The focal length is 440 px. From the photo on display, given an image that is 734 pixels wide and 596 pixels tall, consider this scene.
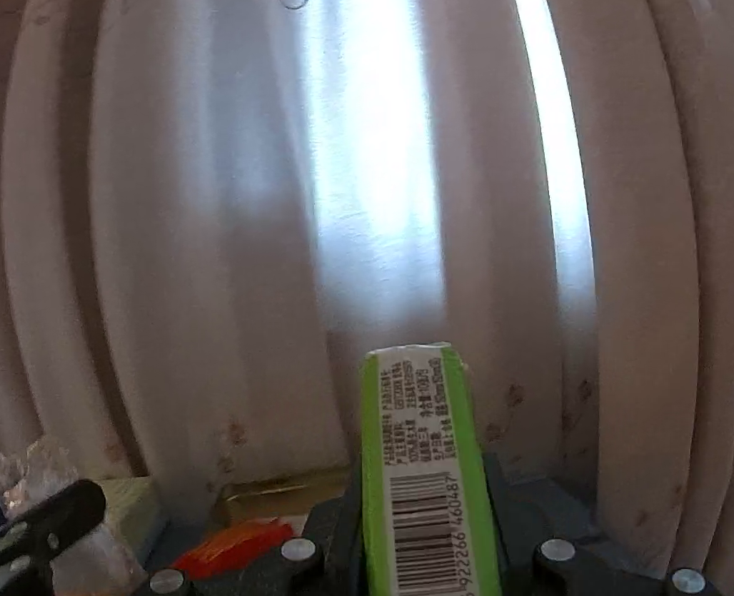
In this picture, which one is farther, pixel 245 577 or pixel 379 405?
pixel 379 405

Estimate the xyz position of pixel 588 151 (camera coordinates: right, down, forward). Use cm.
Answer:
(13.8, -9.9, 24.6)

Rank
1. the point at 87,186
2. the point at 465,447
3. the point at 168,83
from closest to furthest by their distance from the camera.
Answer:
the point at 465,447 → the point at 168,83 → the point at 87,186

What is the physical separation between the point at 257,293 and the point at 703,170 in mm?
315

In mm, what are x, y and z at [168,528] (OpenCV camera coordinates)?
(-197, 209, 346)

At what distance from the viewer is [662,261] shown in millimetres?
218

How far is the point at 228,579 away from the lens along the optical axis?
0.230ft

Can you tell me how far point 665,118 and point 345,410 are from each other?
31.6 cm

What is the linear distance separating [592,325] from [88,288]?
43.9 centimetres

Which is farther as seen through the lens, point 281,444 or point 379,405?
point 281,444

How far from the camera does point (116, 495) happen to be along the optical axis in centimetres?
31.0

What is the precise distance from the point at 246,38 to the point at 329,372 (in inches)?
10.85

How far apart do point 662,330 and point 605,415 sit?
0.083 metres

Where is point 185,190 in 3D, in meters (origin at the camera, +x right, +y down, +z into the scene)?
(-0.139, -0.083, 0.308)

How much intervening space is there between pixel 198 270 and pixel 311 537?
0.275 metres

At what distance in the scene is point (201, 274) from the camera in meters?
0.319

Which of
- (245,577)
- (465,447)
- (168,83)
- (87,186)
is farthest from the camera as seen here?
(87,186)

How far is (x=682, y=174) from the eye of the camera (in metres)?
0.203

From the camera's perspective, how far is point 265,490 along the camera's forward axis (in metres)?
0.337

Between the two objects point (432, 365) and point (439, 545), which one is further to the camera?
point (432, 365)

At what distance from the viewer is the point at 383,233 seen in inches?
13.09

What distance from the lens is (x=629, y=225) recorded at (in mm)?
230

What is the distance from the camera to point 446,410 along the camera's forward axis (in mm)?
92
